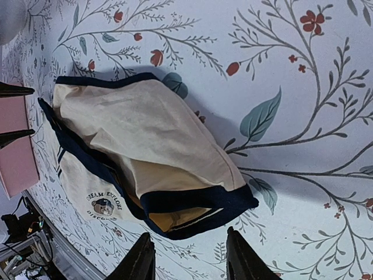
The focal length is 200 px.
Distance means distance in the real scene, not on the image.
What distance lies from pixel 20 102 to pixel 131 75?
312 mm

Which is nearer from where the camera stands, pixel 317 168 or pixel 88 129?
pixel 317 168

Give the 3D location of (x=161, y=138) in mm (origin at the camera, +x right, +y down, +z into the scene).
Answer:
(-15, 0, 112)

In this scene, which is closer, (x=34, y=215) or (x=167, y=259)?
(x=167, y=259)

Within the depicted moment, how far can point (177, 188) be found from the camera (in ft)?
0.405

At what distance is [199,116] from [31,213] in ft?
2.183

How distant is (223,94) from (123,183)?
108mm

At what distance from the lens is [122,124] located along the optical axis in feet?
0.386

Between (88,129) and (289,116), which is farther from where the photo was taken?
(88,129)

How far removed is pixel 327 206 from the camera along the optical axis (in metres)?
0.092

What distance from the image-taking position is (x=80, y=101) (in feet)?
0.445

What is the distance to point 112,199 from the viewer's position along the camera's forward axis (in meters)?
0.174

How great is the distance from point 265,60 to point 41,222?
68.6cm

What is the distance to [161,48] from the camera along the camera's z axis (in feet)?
0.394

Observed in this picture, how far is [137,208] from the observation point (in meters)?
0.146

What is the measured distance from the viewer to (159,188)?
0.406ft

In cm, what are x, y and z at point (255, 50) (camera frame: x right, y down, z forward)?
(3.6, -4.6, 9.3)
